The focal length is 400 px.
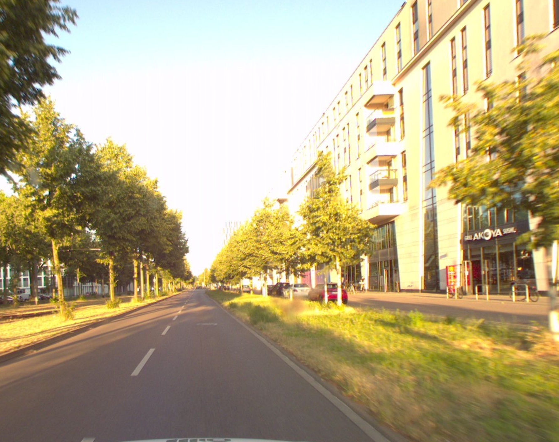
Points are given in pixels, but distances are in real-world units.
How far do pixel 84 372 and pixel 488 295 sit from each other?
28.2 m

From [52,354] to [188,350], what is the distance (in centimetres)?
325

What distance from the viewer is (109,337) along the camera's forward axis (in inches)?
453

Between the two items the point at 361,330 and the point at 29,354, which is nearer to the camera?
the point at 29,354

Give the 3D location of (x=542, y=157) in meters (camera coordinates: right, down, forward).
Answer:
(4.47, -1.00, 8.60)

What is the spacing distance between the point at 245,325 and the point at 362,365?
28.9 ft

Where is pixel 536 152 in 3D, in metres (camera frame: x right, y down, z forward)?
(3.99, -0.99, 7.86)

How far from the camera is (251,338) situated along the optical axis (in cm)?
1137

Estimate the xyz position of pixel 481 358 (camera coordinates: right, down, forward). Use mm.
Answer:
(3131, 2200, 7044)

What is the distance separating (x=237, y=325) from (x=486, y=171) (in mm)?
9632

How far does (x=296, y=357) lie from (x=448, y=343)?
3007 millimetres

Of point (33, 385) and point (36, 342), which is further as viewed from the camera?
point (36, 342)

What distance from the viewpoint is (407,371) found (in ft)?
20.3

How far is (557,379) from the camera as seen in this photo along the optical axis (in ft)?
18.9

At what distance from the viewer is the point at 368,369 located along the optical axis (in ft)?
21.4

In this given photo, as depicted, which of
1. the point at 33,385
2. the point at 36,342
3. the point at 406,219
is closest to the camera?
the point at 33,385

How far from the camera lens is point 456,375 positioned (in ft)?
19.4

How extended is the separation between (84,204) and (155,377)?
13367 mm

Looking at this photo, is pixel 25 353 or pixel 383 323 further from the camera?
pixel 383 323

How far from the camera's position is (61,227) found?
1616 centimetres

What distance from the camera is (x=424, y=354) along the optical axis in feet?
24.4

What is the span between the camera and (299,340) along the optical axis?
32.6ft

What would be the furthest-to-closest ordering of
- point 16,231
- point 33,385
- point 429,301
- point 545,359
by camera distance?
1. point 16,231
2. point 429,301
3. point 545,359
4. point 33,385
